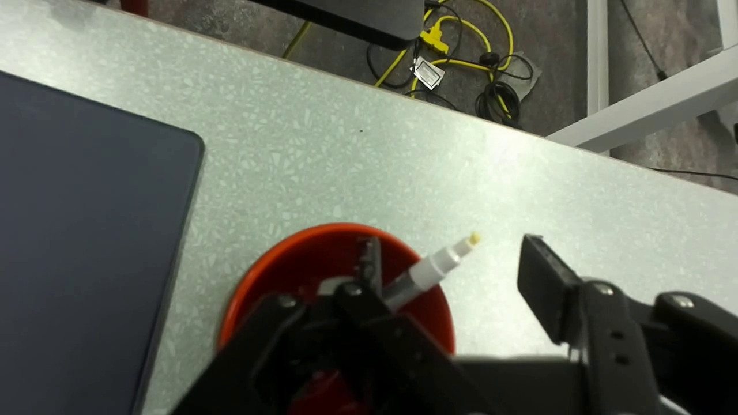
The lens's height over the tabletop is 22.4 cm.
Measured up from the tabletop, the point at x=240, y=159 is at 0.0 cm.
